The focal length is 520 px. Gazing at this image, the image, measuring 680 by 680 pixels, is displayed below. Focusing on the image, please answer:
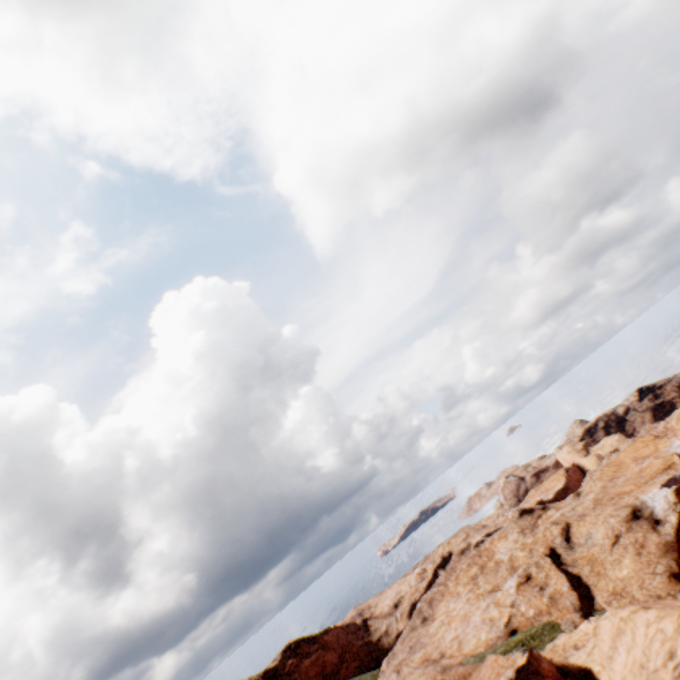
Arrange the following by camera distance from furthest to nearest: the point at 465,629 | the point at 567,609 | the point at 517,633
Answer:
the point at 465,629 → the point at 517,633 → the point at 567,609

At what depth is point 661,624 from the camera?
74.7ft

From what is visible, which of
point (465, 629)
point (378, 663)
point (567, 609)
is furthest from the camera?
point (378, 663)

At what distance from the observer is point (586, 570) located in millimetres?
41730

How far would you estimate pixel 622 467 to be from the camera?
54773mm

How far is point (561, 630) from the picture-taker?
35670 millimetres

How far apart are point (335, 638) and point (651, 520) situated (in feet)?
151

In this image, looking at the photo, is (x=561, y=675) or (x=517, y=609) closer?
(x=561, y=675)

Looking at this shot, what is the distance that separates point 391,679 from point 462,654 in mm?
7176

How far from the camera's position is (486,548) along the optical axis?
224 ft

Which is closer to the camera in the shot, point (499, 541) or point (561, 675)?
point (561, 675)

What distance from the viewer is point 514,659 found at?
28599mm

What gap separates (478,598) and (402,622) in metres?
27.2

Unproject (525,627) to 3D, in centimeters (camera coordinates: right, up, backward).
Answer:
(1471, -2304, -4015)

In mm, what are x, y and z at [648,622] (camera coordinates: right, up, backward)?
(14389, -13327, -23683)

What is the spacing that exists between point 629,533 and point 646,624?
55.7ft

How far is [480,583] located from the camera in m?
58.8

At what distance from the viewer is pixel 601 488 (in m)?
54.4

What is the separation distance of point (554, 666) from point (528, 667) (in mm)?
5355

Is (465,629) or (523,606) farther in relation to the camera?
(465,629)

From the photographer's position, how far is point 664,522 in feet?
124

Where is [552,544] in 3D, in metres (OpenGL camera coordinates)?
(19.93, -19.48, -47.78)

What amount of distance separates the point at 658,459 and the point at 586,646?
2982 cm
